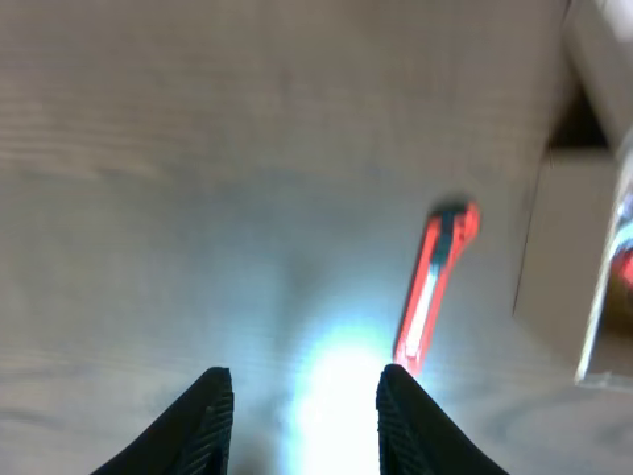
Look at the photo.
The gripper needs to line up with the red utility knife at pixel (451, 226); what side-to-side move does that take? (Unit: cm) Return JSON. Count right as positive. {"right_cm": 12.4}
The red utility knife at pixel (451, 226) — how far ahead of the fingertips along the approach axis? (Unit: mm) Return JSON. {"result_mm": 244}
